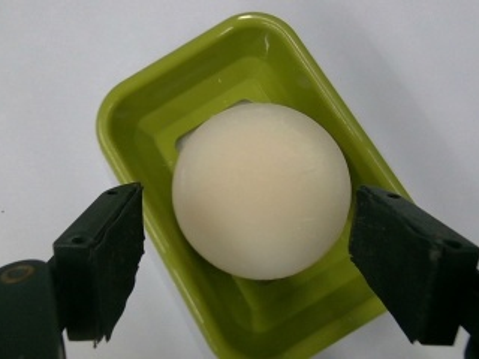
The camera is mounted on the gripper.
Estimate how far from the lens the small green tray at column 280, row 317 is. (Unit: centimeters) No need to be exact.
The small green tray at column 280, row 317 sits about 13 cm away.
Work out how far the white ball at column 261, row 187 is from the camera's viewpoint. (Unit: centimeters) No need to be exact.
It's roughly 11 cm from the lens.
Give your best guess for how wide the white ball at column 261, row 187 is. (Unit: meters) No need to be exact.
Maybe 0.06 m.
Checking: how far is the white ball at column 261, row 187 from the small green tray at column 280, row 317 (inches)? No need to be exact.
My estimate is 2 in.
